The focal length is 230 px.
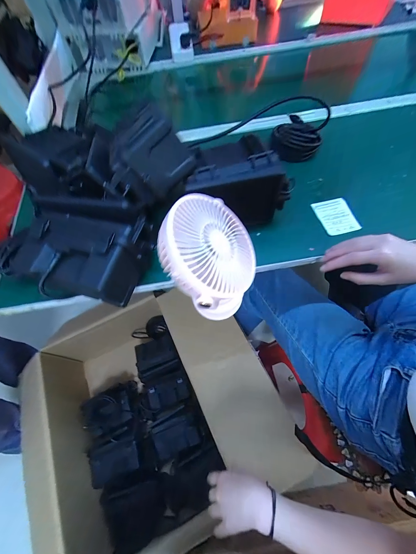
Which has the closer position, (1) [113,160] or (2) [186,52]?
(1) [113,160]

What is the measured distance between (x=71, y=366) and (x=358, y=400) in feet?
3.260

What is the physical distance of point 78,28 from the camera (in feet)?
2.315

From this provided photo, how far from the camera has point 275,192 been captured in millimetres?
405

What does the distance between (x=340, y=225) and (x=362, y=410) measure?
13.23 inches

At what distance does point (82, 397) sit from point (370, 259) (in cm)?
102.2

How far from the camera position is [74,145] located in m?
0.496

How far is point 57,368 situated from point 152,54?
127.5 centimetres

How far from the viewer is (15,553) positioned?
0.913 m

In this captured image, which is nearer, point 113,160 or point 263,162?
point 113,160

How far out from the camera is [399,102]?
576mm

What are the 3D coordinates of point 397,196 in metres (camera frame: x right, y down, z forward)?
(0.527, -0.225, 0.642)

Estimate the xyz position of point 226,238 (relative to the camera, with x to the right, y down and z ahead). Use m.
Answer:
(0.027, -0.056, 0.333)

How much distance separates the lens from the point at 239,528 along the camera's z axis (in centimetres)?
34.9

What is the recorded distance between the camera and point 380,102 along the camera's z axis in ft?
1.913

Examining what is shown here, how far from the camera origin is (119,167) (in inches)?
13.24

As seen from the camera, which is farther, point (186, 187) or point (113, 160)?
point (186, 187)

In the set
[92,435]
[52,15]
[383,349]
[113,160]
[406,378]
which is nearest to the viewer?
[113,160]

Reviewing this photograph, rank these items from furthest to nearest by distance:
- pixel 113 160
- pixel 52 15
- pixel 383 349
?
pixel 52 15, pixel 383 349, pixel 113 160

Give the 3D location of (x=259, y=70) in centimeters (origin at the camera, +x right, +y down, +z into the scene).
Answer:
(19.6, -78.9, 88.2)

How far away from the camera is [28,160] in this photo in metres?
0.443

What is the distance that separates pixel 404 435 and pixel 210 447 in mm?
598

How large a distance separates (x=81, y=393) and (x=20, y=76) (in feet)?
5.903
